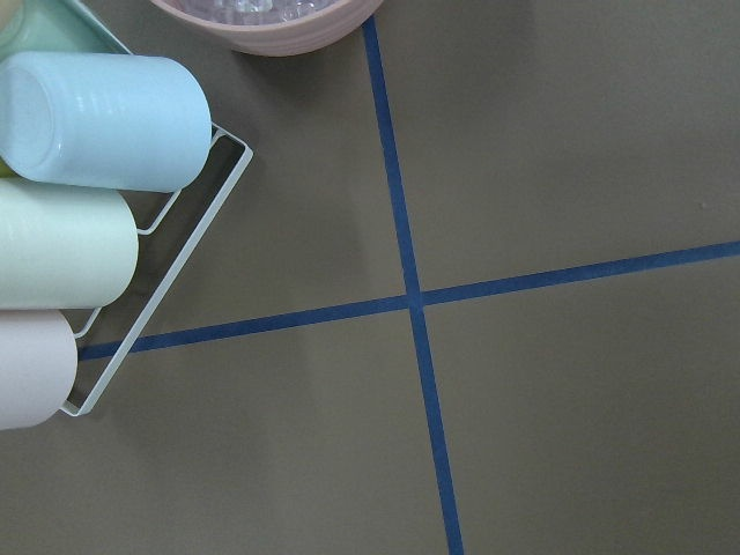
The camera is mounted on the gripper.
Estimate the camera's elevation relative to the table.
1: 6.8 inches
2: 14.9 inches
2
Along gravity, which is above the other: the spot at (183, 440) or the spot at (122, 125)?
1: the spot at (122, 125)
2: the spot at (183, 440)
1
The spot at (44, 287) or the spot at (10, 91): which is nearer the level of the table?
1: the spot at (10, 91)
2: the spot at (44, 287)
2
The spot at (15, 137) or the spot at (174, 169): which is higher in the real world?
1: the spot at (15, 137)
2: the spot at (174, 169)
1
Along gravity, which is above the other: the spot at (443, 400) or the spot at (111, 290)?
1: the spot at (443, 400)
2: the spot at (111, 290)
2
